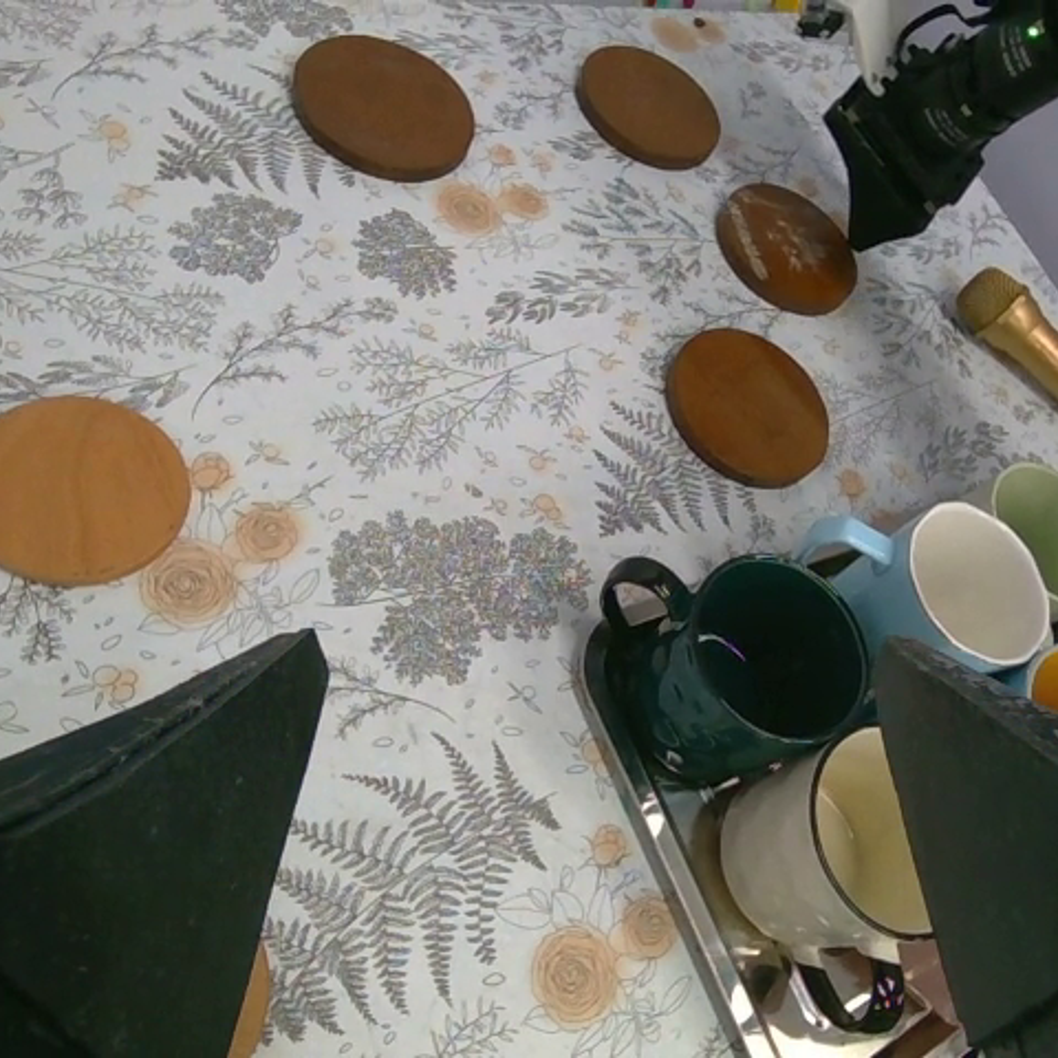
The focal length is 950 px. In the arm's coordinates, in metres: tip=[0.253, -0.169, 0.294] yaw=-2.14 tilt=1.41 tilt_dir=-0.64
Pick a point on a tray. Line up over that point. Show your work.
Tray: pixel (684, 869)
Where the gripper would land: (327, 912)
Offset right in the image ≈ 0.155 m
Offset up in the image ≈ 0.027 m
Image right, in the arm's axes = (cos(yaw), sin(yaw)) = (cos(-2.14), sin(-2.14)) = (-0.539, -0.842)
Image up, in the arm's axes = (-sin(yaw), cos(yaw)) = (0.842, -0.539)
Move = offset right × image right + offset up × image up = 0.155 × (-0.539, -0.842) + 0.027 × (0.842, -0.539) = (-0.061, -0.145) m
Target = tip + move = (0.253, -0.169) + (-0.061, -0.145) = (0.192, -0.314) m
Distance to move = √((-0.061)² + (-0.145)²) = 0.157 m
Lined up before moving (within 0.02 m)? 0.157 ≥ 0.02, so no
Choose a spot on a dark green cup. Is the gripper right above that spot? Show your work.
Dark green cup: pixel (730, 651)
Where the gripper would land: (327, 912)
Offset right in the image ≈ 0.178 m
Offset up in the image ≈ 0.133 m
Image right, in the arm's axes = (cos(yaw), sin(yaw)) = (cos(-2.14), sin(-2.14)) = (-0.539, -0.842)
Image up, in the arm's axes = (-sin(yaw), cos(yaw)) = (0.842, -0.539)
Move = offset right × image right + offset up × image up = 0.178 × (-0.539, -0.842) + 0.133 × (0.842, -0.539) = (0.016, -0.222) m
Target = tip + move = (0.253, -0.169) + (0.016, -0.222) = (0.269, -0.391) m
Distance to move = √(0.016² + (-0.222)²) = 0.223 m
Lined up (within 0.02 m)? 0.223 ≥ 0.02, so no
